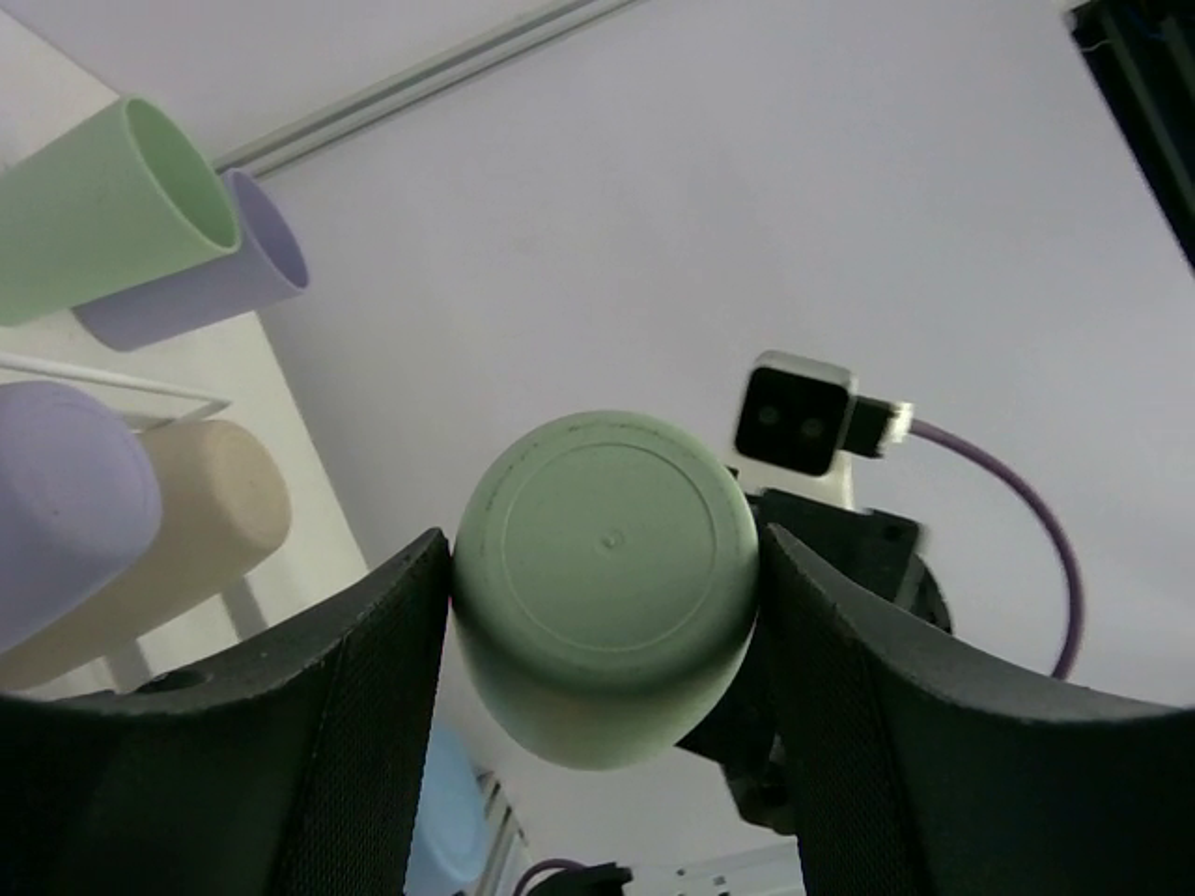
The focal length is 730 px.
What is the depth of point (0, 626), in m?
0.17
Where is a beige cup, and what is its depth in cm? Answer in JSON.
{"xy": [226, 503], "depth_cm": 24.7}
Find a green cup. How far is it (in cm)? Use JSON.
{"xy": [118, 206], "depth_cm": 35.3}
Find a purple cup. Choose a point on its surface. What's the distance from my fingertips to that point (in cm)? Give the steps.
Where the fingertips would meet: pixel (599, 542), depth ≈ 14.9 cm
Purple cup: pixel (258, 275), depth ≈ 45.8 cm
Ahead = object depth - fingertip depth = 45.8 - 14.9 = 30.9 cm
Right of the fingertips ≈ -21.8 cm
Down from the fingertips ≈ -12.9 cm
Distance = √(ahead² + right² + down²) = √(30.9² + (-21.8)² + (-12.9)²) = 40.0 cm
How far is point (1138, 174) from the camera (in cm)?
78.9
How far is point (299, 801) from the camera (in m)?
0.08
